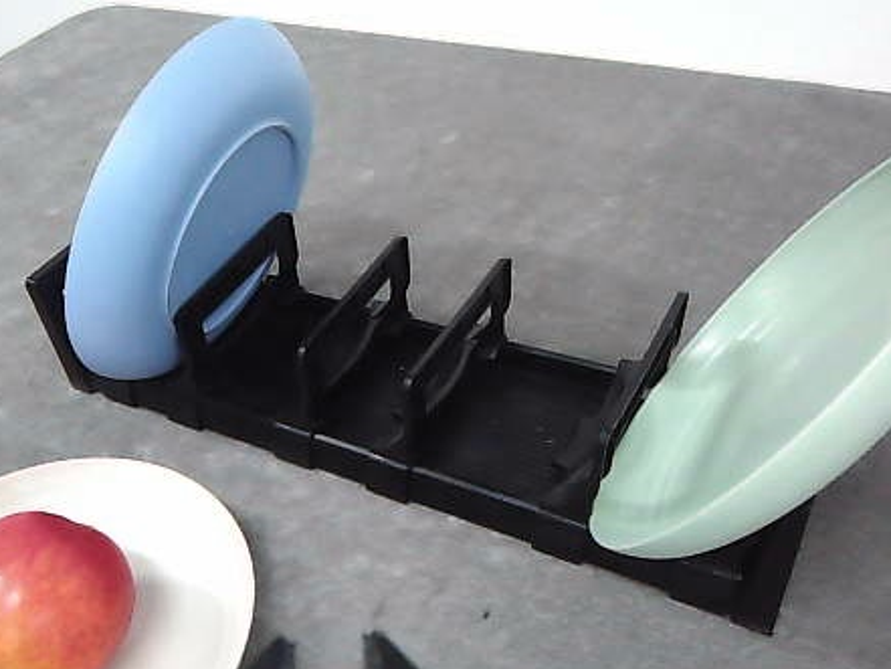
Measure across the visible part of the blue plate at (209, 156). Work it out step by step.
Actual span ≈ 18.4 cm
Edge pixels: (73, 343), (292, 48)
Span in pixels = √((292 - 73)² + (343 - 48)²) = 367 px
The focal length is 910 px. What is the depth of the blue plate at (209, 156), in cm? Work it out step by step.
Distance = focal length · actual span / span in pixels = 910 · 18.4 / 367 = 45.6 cm
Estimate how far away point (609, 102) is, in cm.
71.2
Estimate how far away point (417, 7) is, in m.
0.841
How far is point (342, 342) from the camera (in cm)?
49.4
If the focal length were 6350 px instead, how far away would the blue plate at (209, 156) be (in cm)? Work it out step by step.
Distance = focal length · actual span / span in pixels = 6350 · 18.4 / 367 = 318.4 cm
